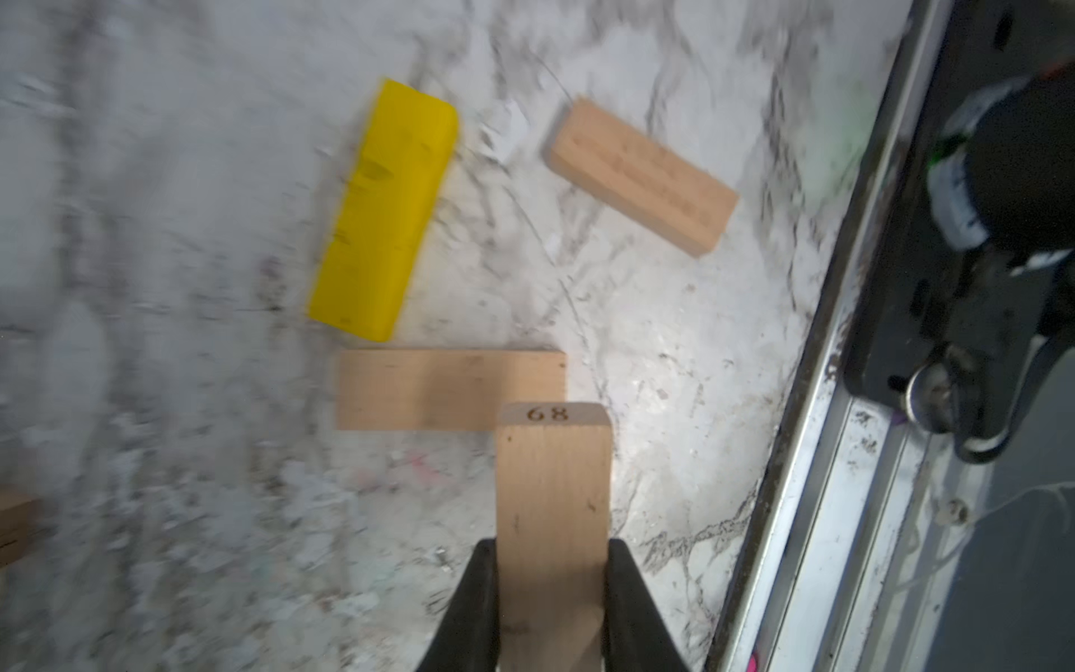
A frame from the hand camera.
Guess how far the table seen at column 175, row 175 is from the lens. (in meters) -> It's about 0.152 m away.
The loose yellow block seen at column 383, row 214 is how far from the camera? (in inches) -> It's about 5.7 in away.
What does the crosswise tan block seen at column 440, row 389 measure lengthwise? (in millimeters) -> Around 89 mm long.
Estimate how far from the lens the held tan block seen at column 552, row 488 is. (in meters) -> I'd say 0.077 m.
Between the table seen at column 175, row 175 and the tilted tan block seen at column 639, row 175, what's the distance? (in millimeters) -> Roughly 188 mm in a straight line.
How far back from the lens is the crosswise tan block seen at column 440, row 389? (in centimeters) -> Approximately 14.8 cm.
